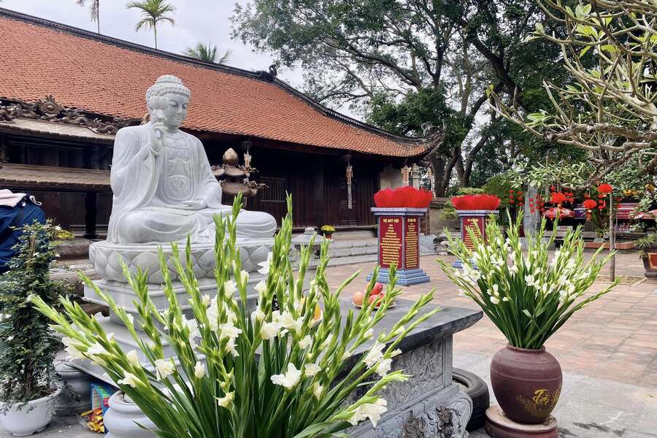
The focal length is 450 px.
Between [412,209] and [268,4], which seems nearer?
[412,209]

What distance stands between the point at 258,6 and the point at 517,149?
1229 cm

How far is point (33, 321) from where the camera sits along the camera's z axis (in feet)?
8.61

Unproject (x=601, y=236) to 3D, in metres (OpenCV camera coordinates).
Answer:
(8.25, 0.52, 13.68)

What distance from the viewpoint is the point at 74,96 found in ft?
29.1

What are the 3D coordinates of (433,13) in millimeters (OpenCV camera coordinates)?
(3672, -7204, 15883)

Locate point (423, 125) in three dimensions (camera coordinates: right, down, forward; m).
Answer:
(3.03, -2.99, 14.54)

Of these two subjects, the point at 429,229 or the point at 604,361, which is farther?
the point at 429,229

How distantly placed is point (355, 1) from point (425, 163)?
255 inches

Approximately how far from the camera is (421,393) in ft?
8.25

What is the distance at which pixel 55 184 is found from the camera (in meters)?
7.38

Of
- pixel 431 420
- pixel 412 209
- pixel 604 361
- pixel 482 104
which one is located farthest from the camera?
pixel 482 104

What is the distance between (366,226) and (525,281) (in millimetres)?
11569

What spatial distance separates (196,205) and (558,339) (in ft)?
12.7

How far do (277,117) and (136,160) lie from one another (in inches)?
379

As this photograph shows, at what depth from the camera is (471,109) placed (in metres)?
19.7

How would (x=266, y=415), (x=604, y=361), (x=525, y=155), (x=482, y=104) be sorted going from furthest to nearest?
1. (x=482, y=104)
2. (x=525, y=155)
3. (x=604, y=361)
4. (x=266, y=415)

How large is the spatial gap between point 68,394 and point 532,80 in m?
17.0

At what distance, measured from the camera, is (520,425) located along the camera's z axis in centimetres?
246

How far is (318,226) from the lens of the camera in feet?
41.6

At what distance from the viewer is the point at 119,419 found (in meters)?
2.08

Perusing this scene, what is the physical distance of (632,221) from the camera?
14773 mm

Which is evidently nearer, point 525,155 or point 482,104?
point 525,155
